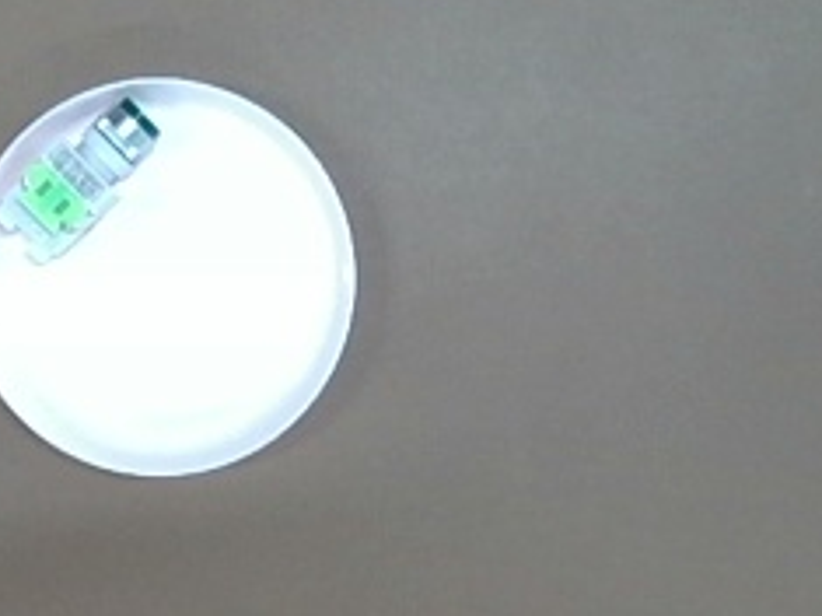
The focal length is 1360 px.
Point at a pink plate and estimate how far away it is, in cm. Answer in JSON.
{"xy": [194, 334], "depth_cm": 64.7}
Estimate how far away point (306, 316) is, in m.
0.643
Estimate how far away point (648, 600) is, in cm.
66.1
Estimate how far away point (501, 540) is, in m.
0.661
